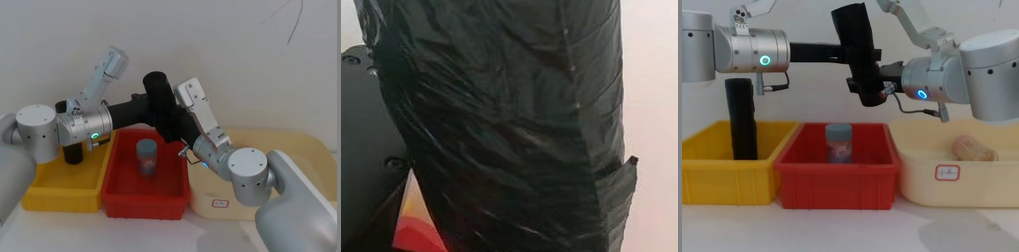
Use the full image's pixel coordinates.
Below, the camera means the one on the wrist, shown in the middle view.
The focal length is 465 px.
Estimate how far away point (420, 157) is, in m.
0.09
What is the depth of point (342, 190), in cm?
9.4
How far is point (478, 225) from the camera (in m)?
0.10
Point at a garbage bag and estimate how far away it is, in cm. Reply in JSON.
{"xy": [497, 91], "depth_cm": 7.6}
